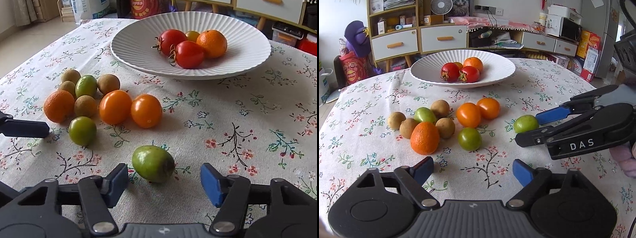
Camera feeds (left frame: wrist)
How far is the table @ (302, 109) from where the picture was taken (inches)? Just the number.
8.0
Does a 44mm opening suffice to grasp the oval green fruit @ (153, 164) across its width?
yes
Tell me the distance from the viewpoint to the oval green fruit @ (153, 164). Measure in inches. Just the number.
5.5
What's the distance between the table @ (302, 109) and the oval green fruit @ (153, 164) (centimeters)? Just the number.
18.9
